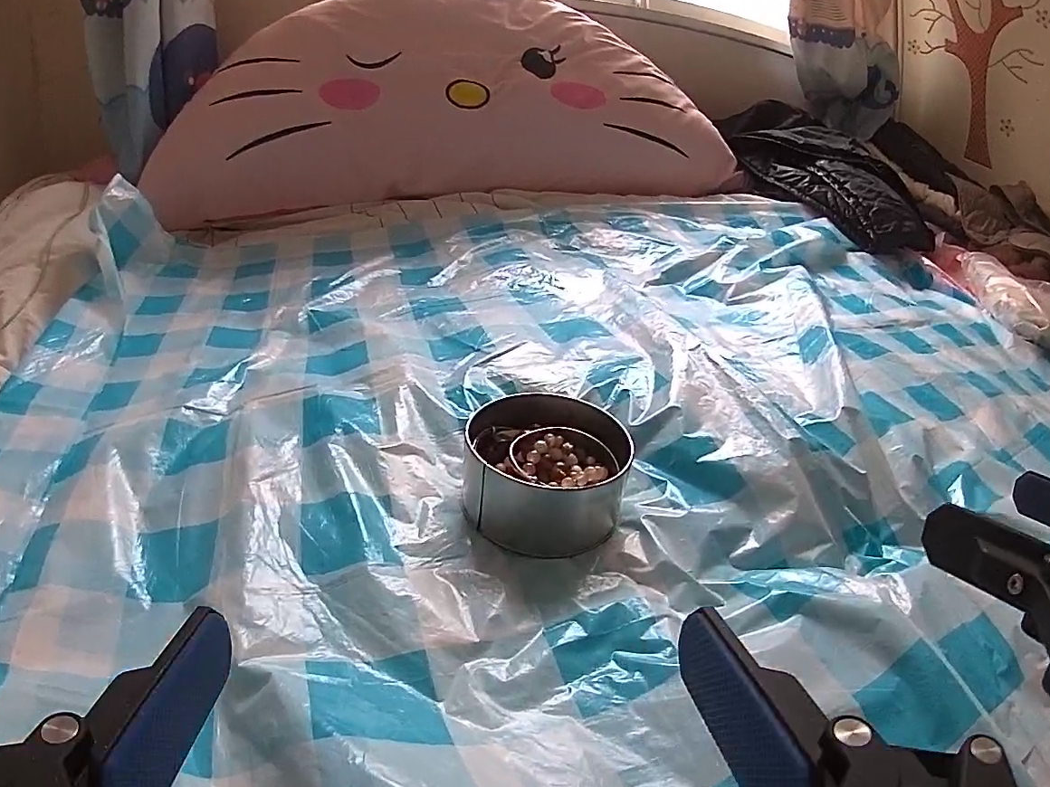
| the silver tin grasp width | 3.5 inches |
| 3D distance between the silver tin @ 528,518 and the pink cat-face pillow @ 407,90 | 31.7 inches |
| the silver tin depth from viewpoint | 11.6 inches |
